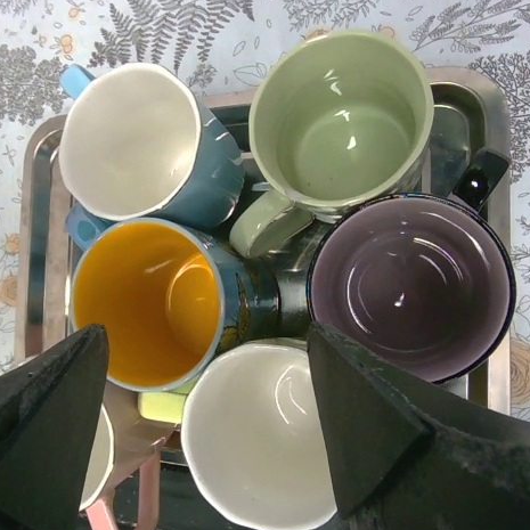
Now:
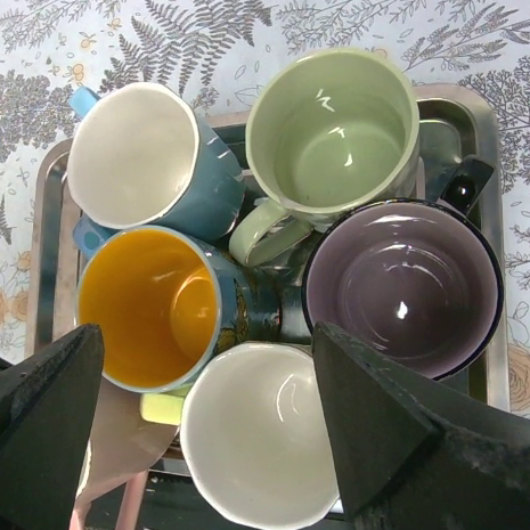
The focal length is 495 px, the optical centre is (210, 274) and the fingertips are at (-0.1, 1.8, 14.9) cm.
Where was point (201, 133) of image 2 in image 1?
[202, 118]
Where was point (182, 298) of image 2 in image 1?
[178, 288]
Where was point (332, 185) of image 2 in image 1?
[334, 171]
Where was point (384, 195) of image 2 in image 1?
[394, 188]
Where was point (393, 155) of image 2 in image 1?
[402, 144]
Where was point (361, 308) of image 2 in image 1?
[363, 300]
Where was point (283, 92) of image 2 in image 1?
[289, 74]
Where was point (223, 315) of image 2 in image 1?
[226, 312]
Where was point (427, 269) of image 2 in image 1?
[435, 264]
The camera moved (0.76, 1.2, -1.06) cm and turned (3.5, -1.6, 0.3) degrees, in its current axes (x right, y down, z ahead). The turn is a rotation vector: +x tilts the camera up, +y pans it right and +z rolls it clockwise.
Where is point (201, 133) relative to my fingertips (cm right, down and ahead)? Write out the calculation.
Match in image 1: (202, 118)
Lens distortion: small
Corrected for the turn = (202, 118) rotated by (-3.5, 1.6, -0.3) degrees = (215, 151)
Disparity in y = 151 - 133 = 18 px
Pixels from centre = 151 - 274 = -123 px
Depth = (focal length × move down - pixels from centre × move ahead) / disparity = (495 × 1.2 - (-123) × (-1.06)) / 18 = (594 - 130.38) / 18 = 463.62 / 18 = 25.8 cm
Right of the camera = (x - centre x) × depth / focal length = (201 - 210) × 25.8 / 495 = -0.5 cm
Down from the camera = (y - centre y) × depth / focal length = (133 - 274) × 25.8 / 495 = -7.3 cm
From the fingertips = (right, down, depth) - fingertips = (-0.5, -7.3, 25.8) - (-0.1, 1.8, 14.9) = (-0.4, -9.1, 10.9) cm
Between the fingers? no
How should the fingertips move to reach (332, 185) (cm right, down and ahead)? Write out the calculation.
Match in image 1: (334, 171)
Lens distortion: small
Corrected for the turn = (334, 171) rotated by (-3.5, 1.6, -0.3) degrees = (347, 201)
Disparity in y = 201 - 185 = 16 px
Pixels from centre = 201 - 274 = -73 px
Depth = (focal length × move down - pixels from centre × move ahead) / disparity = (495 × 1.2 - (-73) × (-1.06)) / 16 = (594 - 77.38) / 16 = 516.62 / 16 = 32.3 cm
Right of the camera = (x - centre x) × depth / focal length = (332 - 210) × 32.3 / 495 = 8.0 cm
Down from the camera = (y - centre y) × depth / focal length = (185 - 274) × 32.3 / 495 = -5.8 cm
From the fingertips = (right, down, depth) - fingertips = (8.0, -5.8, 32.3) - (-0.1, 1.8, 14.9) = (8.1, -7.6, 17.4) cm
Between the fingers? no
